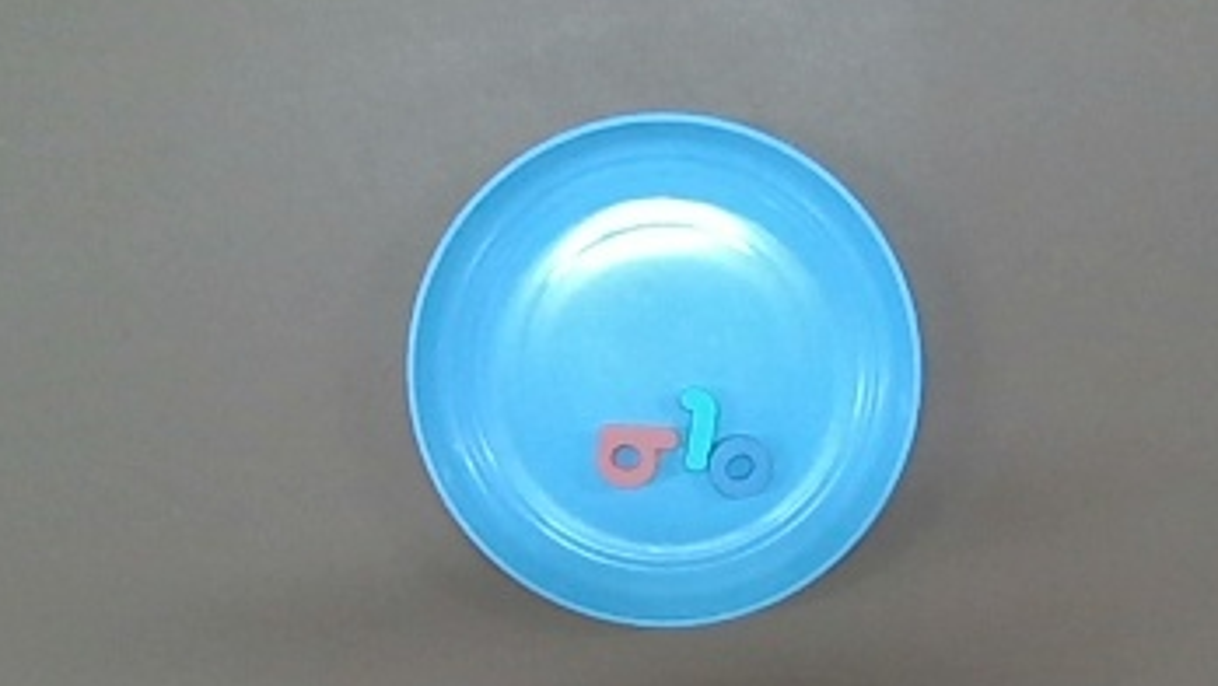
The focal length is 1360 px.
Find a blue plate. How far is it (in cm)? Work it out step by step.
Position in the image: (666, 327)
Edge pixels: (411, 371), (918, 371)
Size in pixels = 918 - 411 = 507 px
Physical size ≈ 19.6 cm
Depth = focal length × physical size / size in pixels = 1360 × 19.6 / 507 = 52.6 cm
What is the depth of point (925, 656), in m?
0.571
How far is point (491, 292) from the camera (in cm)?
52.8
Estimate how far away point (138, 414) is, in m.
0.543
